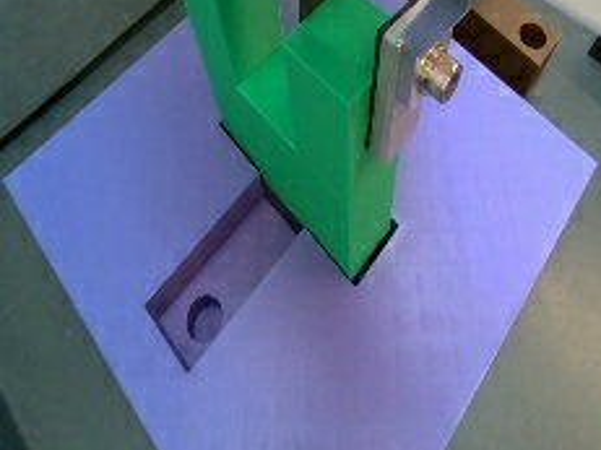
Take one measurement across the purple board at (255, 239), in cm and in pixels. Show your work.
Real size ≈ 24.1 cm
Endpoints: (60, 133), (487, 366)
Size in pixels = √((487 − 60)² + (366 − 133)²) = 486 px
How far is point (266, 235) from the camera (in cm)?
22.8
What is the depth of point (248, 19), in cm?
17.4
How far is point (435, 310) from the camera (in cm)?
19.3
